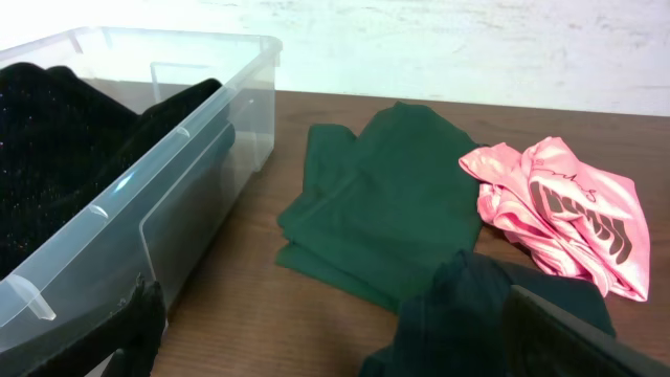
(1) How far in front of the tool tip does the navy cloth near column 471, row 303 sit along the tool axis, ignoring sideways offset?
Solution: Still 10.1 centimeters.
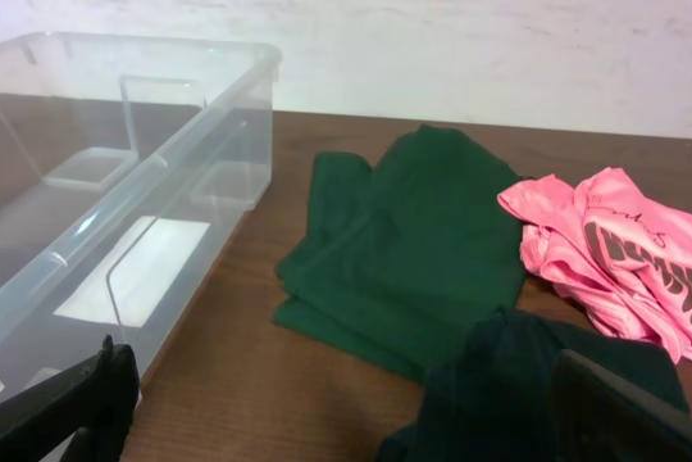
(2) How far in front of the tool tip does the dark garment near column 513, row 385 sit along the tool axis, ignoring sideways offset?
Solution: Still 9.4 centimeters.
